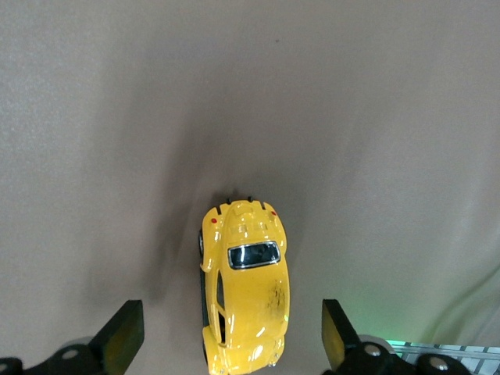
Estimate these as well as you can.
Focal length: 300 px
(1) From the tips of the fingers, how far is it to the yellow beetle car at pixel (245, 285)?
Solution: I estimate 1.1 in.
